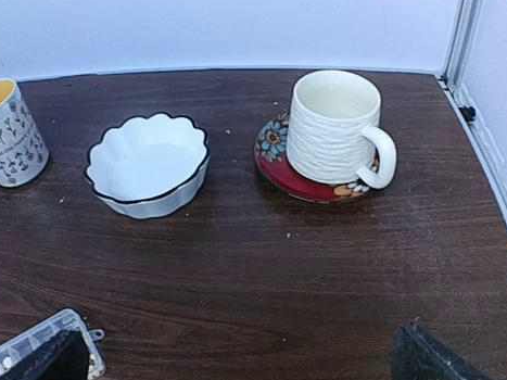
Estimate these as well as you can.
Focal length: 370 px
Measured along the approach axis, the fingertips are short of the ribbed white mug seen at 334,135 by 258 mm.
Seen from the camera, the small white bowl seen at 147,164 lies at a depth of 428 mm.
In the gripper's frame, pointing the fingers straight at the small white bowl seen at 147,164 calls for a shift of 104 mm to the left and 90 mm down.
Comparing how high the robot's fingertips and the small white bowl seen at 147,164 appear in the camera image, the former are lower.
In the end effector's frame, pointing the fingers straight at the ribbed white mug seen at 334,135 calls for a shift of 93 mm to the right and 28 mm down.
